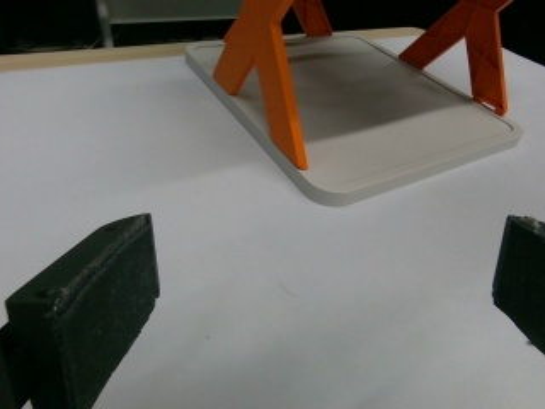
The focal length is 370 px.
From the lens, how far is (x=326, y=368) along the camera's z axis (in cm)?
16.1

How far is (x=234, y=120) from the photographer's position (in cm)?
30.6

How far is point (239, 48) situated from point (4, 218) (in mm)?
183

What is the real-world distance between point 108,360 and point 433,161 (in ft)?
0.853

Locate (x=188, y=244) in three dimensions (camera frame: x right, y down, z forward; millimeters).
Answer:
(-46, 22, 205)

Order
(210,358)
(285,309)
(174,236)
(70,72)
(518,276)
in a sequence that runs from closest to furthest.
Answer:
(518,276) < (210,358) < (285,309) < (174,236) < (70,72)

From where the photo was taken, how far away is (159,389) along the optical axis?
14.8 centimetres

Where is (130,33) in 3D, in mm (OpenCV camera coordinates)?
(-753, -911, 2001)

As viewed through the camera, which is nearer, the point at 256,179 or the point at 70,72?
the point at 256,179

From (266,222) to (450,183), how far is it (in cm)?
14.9

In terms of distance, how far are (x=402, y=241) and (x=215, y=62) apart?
10.02 inches

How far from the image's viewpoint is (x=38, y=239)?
197 mm

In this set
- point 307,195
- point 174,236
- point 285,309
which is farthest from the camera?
point 307,195

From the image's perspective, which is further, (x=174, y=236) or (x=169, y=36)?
(x=169, y=36)

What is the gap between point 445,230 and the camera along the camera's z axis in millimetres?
233

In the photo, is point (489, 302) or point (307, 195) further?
point (307, 195)

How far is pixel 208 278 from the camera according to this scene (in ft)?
0.622

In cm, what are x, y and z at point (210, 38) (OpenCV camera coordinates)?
(-37.1, -99.8, 224.0)

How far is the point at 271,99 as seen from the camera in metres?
0.249

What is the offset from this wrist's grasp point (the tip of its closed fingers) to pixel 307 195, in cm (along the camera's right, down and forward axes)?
(0.7, -1.4, 13.0)

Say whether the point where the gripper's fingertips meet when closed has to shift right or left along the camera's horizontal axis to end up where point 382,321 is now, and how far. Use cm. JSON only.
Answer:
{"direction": "right", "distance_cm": 3.9}

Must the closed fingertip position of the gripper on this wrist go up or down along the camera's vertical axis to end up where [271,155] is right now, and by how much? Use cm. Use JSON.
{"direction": "up", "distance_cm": 4.3}

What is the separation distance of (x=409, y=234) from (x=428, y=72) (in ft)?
0.856

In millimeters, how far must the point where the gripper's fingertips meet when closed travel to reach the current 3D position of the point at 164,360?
95

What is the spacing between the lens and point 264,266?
19.9 cm

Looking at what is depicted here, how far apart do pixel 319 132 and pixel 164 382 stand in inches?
8.15

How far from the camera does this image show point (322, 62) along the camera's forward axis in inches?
15.66
